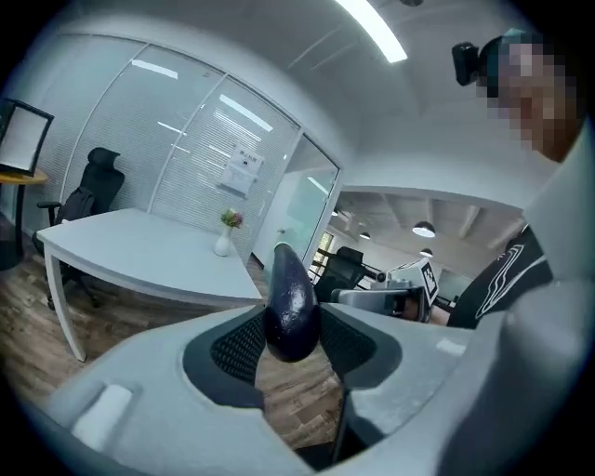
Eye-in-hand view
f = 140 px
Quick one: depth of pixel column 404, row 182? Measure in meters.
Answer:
1.55
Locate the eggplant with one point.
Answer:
column 290, row 302
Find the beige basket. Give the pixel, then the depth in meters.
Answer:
can't see any beige basket
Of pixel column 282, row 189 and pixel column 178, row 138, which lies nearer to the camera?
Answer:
pixel column 178, row 138
